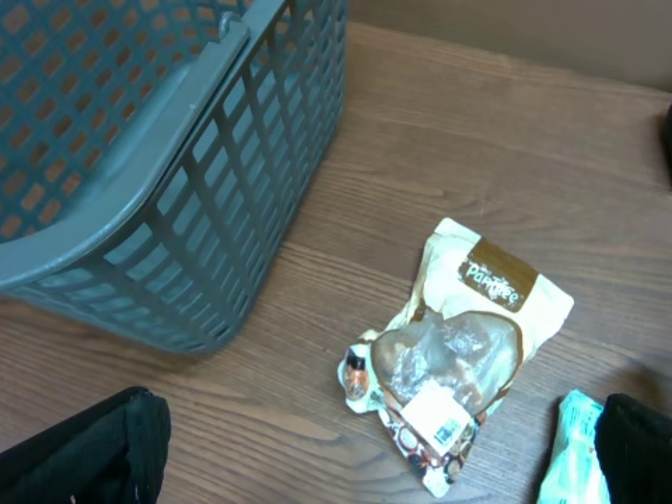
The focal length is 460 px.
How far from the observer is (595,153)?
51.8 cm

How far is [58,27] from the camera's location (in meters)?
0.458

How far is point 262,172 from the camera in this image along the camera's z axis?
35.2cm

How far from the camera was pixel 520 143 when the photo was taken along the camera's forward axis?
1.755 feet

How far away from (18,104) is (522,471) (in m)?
0.552

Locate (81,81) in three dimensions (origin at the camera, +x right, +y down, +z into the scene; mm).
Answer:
(-262, -177, 495)

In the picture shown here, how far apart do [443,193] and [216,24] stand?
0.342 m

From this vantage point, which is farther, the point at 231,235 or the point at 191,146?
the point at 231,235

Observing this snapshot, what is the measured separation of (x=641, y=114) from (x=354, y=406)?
50.7 centimetres

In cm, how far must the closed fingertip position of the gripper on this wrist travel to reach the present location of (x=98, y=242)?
15.0

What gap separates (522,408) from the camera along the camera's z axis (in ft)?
1.295

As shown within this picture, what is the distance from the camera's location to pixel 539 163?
519 millimetres

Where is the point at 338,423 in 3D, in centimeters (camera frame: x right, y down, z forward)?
(0.3, 15.3, 40.6)

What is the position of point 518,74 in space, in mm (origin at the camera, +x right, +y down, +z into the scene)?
(246, -239, 591)

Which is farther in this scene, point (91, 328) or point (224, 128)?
point (91, 328)

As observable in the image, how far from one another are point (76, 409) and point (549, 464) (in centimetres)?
42.2

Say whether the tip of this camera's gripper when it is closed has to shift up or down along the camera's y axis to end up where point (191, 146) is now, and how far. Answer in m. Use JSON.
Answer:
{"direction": "up", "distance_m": 0.089}

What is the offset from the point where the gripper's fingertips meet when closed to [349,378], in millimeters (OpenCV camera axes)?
(4, 73, 290)

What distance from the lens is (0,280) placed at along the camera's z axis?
18.8 centimetres

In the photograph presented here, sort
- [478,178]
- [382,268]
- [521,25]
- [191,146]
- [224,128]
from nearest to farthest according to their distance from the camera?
[191,146] → [224,128] → [382,268] → [478,178] → [521,25]

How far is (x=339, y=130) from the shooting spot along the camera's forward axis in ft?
1.868

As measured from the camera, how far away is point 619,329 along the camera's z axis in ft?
1.369

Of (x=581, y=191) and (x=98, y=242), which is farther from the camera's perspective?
(x=581, y=191)

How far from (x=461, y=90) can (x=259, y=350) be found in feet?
1.356

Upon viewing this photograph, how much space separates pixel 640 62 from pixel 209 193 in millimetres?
577

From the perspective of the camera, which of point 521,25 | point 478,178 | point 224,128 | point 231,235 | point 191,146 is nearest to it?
point 191,146

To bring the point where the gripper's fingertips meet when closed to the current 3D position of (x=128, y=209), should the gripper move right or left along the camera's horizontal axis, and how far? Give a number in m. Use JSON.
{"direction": "left", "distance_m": 0.095}
